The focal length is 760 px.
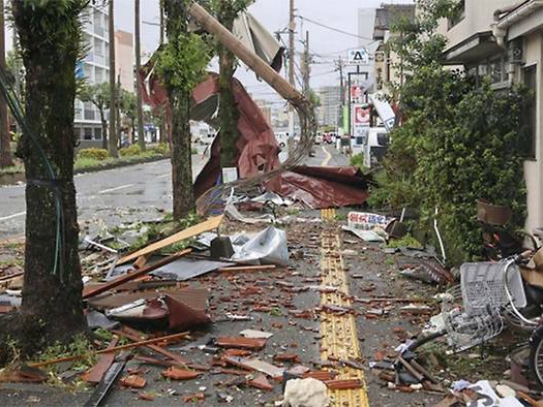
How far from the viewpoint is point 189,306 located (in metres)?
7.02

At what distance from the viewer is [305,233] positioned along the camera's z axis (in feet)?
45.2

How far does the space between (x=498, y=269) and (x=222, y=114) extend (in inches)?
567

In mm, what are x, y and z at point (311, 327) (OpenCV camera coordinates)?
(389, 1202, 7316)

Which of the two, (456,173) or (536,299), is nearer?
(536,299)

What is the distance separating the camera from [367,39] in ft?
236

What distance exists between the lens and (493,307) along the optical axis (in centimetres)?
584

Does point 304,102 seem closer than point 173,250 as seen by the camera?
No

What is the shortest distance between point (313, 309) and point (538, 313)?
2.73 meters

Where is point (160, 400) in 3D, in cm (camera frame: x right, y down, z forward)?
(-79, 140, 540)

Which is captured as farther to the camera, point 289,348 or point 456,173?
point 456,173

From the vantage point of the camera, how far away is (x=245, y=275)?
9.81 metres

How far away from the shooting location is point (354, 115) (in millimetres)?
35801

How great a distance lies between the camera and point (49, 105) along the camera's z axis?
20.5 feet

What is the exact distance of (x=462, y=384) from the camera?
17.8ft

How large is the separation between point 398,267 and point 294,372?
16.1ft

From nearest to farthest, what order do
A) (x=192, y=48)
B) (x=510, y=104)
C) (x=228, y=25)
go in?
(x=510, y=104) → (x=192, y=48) → (x=228, y=25)

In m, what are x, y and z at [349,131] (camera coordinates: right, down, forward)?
(4.98, -4.61, 48.66)

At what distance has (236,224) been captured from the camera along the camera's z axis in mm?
14548

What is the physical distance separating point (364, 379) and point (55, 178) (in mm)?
2969

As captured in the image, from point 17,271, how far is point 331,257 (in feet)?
14.7

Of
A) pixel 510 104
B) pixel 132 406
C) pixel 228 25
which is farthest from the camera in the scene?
pixel 228 25

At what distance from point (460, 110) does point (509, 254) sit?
8.60 feet
